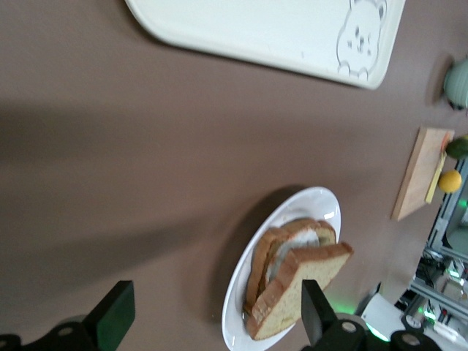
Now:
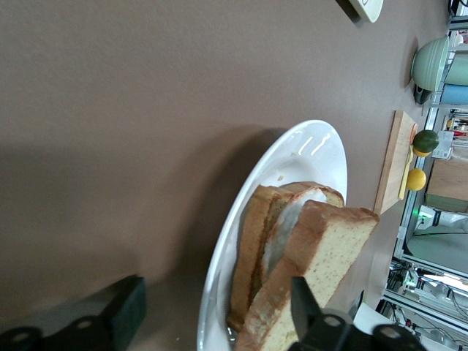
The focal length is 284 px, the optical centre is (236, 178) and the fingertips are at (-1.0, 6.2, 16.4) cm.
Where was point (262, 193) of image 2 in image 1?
[266, 237]
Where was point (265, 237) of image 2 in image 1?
[267, 262]
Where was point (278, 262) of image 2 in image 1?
[272, 280]
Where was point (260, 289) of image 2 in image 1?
[261, 294]
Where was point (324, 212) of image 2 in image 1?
[297, 258]
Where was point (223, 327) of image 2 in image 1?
[239, 312]
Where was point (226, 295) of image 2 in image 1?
[243, 293]
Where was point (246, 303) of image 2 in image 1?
[254, 299]
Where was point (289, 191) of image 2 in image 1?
[286, 233]
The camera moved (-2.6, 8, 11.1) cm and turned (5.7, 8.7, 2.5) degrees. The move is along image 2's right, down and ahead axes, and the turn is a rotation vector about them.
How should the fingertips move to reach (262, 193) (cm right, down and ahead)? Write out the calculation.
In image 1: (266, 237)
Lens distortion: small
Without the rotation = (266, 237) rotated by (-5.7, -8.7, -2.5) degrees = (226, 266)
Parallax in y = 266 − 193 = 73 px
Pixels from centre = 266 − 178 = 88 px
Depth = (focal length × move down − pixels from centre × move ahead) ÷ parallax = (284 × 8 − 88 × 11.1) ÷ 73 = (2272 − 976.8) ÷ 73 = 1295.2 ÷ 73 = 17.7 cm
Right of the camera = (x − centre x) × depth ÷ focal length = (262 − 236) × 17.7 ÷ 284 = 1.6 cm
Down from the camera = (y − centre y) × depth ÷ focal length = (193 − 178) × 17.7 ÷ 284 = 0.9 cm
Offset = (right, down, depth) − fingertips = (1.6, 0.9, 17.7) − (-1.0, 6.2, 16.4) = (2.6, -5.3, 1.3) cm
Would closing now pinch that exact spot? no
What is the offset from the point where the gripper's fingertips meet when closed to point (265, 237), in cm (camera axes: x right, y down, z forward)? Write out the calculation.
In image 1: (267, 262)
Lens distortion: small
Without the rotation = (267, 262) rotated by (-5.7, -8.7, -2.5) degrees = (228, 293)
Parallax in y = 293 − 237 = 56 px
Pixels from centre = 293 − 178 = 115 px
Depth = (focal length × move down − pixels from centre × move ahead) ÷ parallax = (284 × 8 − 115 × 11.1) ÷ 56 = (2272 − 1276.5) ÷ 56 = 995.5 ÷ 56 = 17.8 cm
Right of the camera = (x − centre x) × depth ÷ focal length = (265 − 236) × 17.8 ÷ 284 = 1.8 cm
Down from the camera = (y − centre y) × depth ÷ focal length = (237 − 178) × 17.8 ÷ 284 = 3.7 cm
Offset = (right, down, depth) − fingertips = (1.8, 3.7, 17.8) − (-1.0, 6.2, 16.4) = (2.8, -2.5, 1.4) cm
Would closing now pinch that exact spot? no
